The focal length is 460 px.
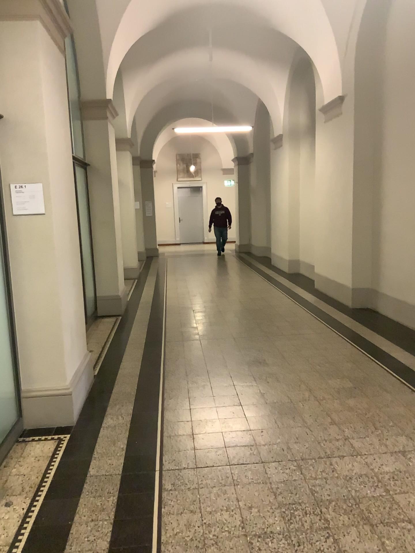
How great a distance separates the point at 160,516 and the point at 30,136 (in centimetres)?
246

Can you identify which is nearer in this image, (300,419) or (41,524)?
(41,524)

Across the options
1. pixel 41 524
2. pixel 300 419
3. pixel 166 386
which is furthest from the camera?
pixel 166 386

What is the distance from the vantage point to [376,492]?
96.0 inches

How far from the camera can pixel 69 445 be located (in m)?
3.04

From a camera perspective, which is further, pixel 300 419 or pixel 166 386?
pixel 166 386

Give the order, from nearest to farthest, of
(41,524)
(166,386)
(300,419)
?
1. (41,524)
2. (300,419)
3. (166,386)

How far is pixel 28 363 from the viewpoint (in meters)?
3.29

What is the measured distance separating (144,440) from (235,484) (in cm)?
75

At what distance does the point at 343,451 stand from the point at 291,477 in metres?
0.44

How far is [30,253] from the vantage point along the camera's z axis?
3.20 m

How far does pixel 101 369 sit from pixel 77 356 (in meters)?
0.73

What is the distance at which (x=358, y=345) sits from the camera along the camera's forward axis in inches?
189

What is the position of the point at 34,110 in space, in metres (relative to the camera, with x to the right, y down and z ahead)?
(-1.14, -1.06, 3.04)

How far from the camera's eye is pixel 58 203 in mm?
3217

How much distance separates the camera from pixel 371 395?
3.63 meters

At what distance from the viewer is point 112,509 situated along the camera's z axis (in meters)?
2.38

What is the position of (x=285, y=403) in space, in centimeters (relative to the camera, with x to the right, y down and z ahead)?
(61, 103, 354)

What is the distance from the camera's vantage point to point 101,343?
183 inches

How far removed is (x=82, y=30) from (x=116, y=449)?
11.1ft

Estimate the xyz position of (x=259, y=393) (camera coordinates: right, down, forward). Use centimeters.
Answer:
(43, 101, 377)

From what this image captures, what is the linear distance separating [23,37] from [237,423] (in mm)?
2978
